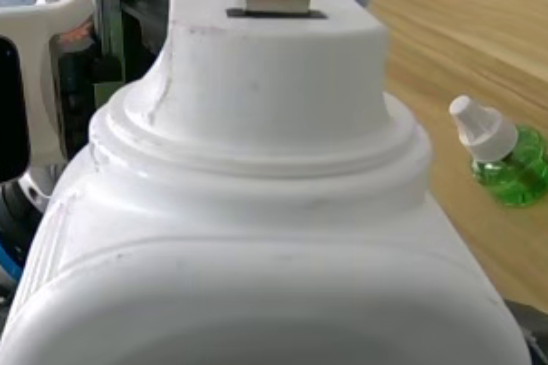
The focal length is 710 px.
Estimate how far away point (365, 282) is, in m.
0.065
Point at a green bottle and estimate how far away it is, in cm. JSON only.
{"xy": [516, 166], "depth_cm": 40.9}
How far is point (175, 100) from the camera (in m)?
0.071
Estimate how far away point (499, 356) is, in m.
0.069
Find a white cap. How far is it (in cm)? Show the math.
Location: (489, 133)
Opposite edges: (454, 101), (507, 155)
Size in pixels = √((507 - 454)² + (155 - 101)²) = 76 px
Actual size ≈ 4.5 cm
Distance from the camera = focal length · actual size / size in pixels = 710 · 4.5 / 76 = 42.0 cm
